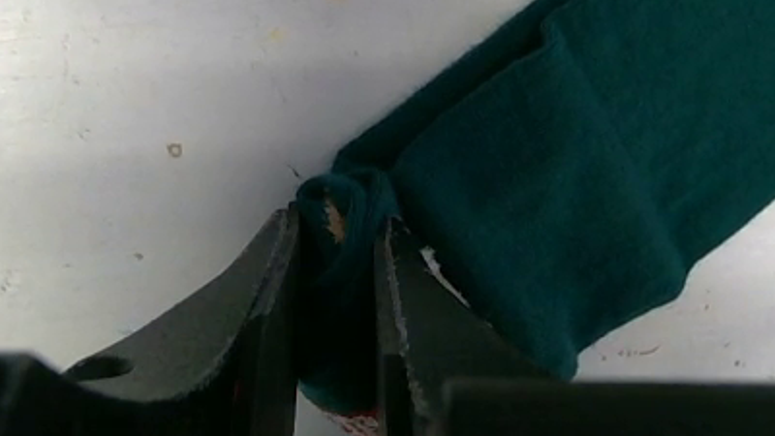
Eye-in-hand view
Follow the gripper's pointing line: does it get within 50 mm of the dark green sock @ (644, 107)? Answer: Nope
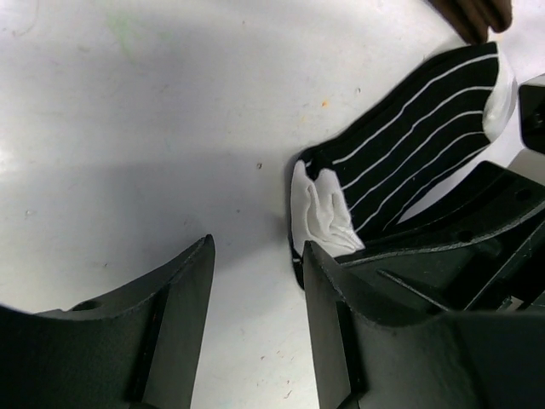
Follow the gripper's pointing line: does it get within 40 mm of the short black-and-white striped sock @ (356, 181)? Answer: Nope
